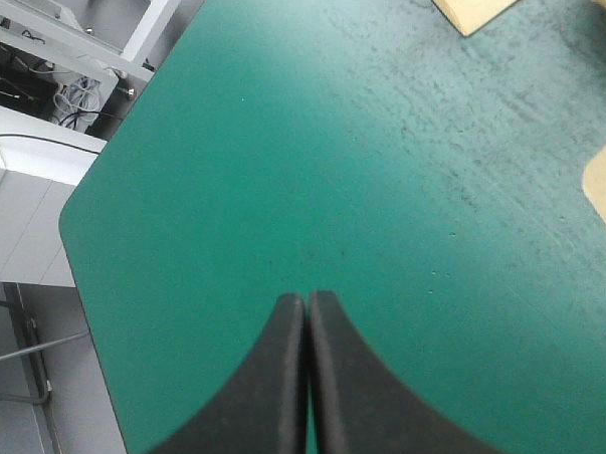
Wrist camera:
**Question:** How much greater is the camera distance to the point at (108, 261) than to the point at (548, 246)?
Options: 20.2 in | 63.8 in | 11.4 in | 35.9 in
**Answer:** 11.4 in

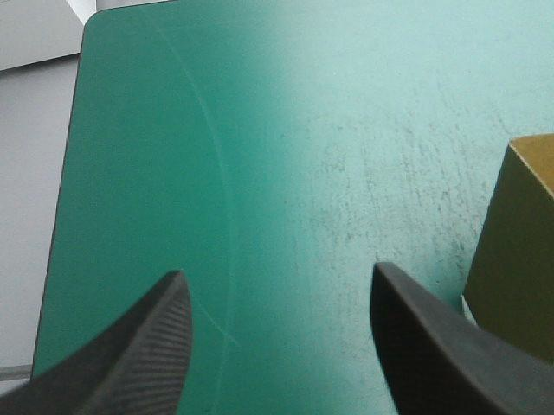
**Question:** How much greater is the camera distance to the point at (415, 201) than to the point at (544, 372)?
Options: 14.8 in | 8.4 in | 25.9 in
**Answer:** 14.8 in

